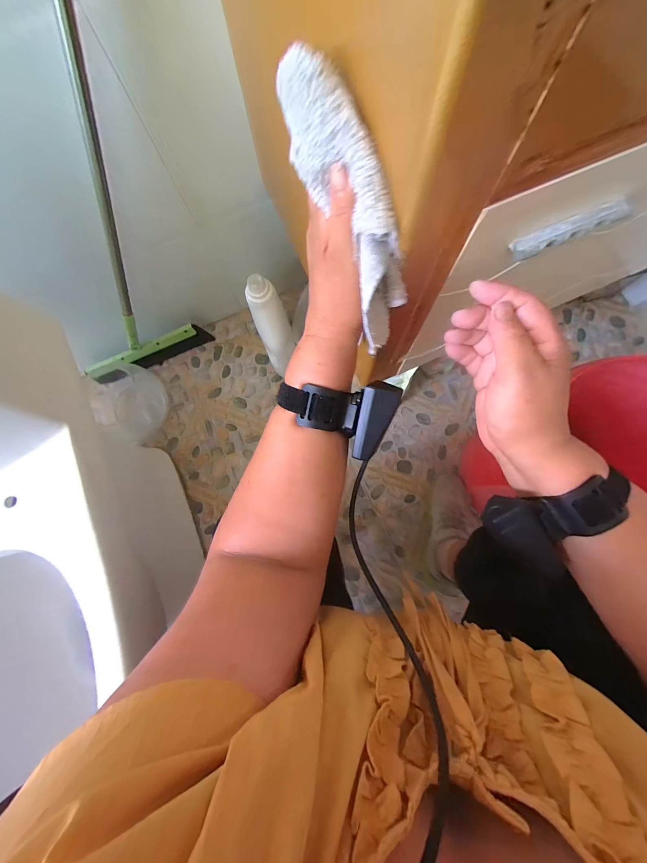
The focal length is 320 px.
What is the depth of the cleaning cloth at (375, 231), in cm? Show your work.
Opposite edges: (289, 47), (395, 307)
Real size ≈ 20.4 cm
Size in the image = sqrt((395 - 289)^2 + (307 - 47)^2) = 281 px
Distance = focal length * real size / size in the image = 320 * 20.4 / 281 = 23.2 cm
